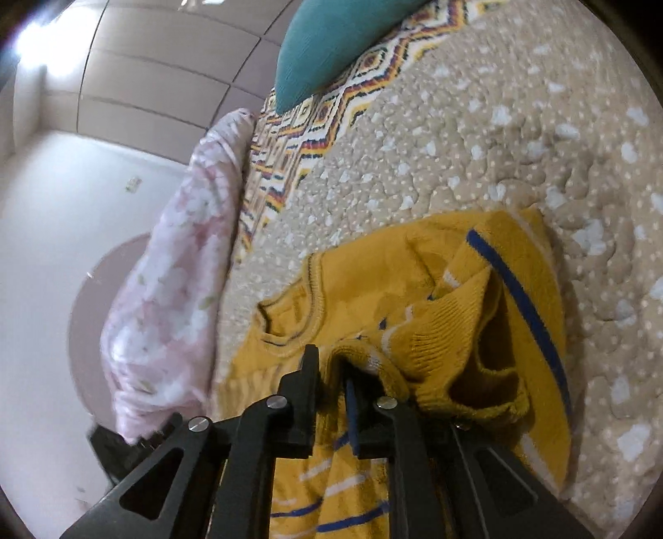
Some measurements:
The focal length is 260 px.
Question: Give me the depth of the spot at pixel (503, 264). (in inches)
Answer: 2.9 inches

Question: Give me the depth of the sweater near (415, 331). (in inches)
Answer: 3.4 inches

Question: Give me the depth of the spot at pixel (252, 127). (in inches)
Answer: 35.6 inches

